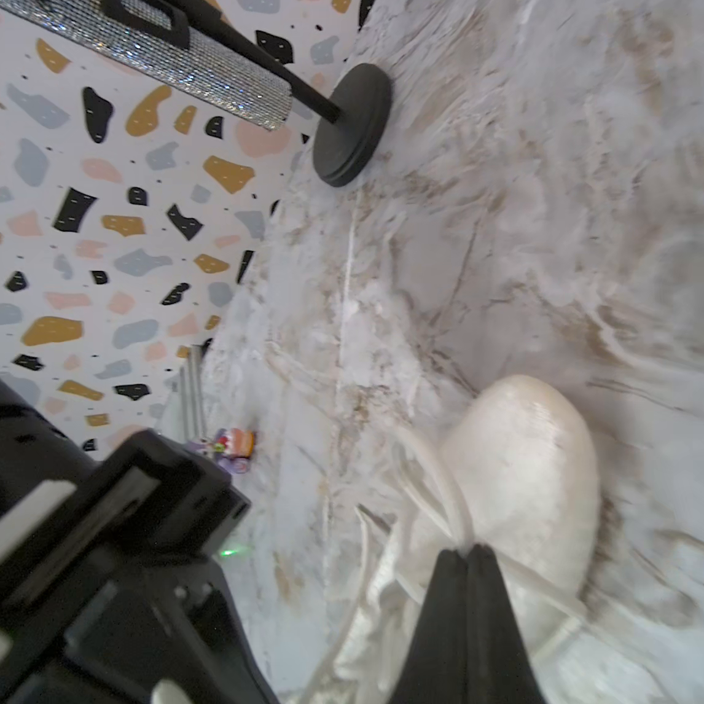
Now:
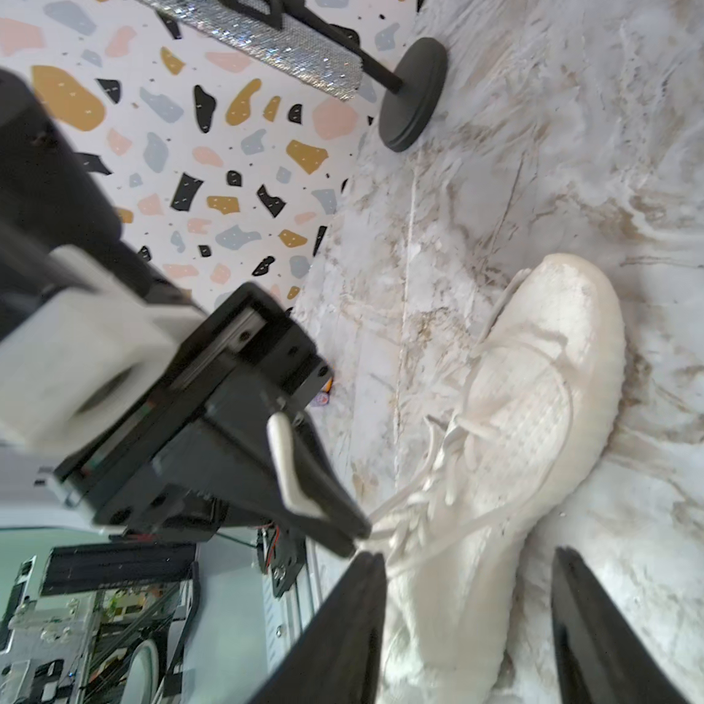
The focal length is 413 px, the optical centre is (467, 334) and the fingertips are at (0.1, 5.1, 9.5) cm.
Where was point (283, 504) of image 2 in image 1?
out of view
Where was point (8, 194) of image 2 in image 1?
out of view
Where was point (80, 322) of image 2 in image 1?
out of view
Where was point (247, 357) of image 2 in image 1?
[131, 541]
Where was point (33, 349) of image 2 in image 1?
out of view
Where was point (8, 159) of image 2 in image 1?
out of view
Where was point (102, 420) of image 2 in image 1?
out of view
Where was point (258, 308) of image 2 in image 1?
[149, 465]
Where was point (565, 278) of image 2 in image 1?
[535, 421]
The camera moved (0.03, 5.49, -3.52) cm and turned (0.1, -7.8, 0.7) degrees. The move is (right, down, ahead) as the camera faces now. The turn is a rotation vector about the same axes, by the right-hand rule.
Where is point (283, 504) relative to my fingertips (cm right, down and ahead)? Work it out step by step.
In image 1: out of view, so can't triangulate
Depth by eye ≈ 15.8 cm
Right of the camera ≈ -7.1 cm
Down from the camera ≈ 6.0 cm
Offset = (right, down, depth) − fingertips = (-7.1, 6.0, 15.8) − (0.1, 5.1, 9.5) = (-7.2, 0.9, 6.3) cm
Between the fingers? no
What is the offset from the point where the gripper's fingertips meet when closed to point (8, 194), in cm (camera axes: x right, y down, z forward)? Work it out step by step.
In image 1: out of view, so can't triangulate
Depth by eye ≈ 14.2 cm
Right of the camera ≈ -15.8 cm
Down from the camera ≈ -4.5 cm
Offset = (right, down, depth) − fingertips = (-15.8, -4.5, 14.2) − (0.1, 5.1, 9.5) = (-15.9, -9.6, 4.7) cm
Between the fingers? no
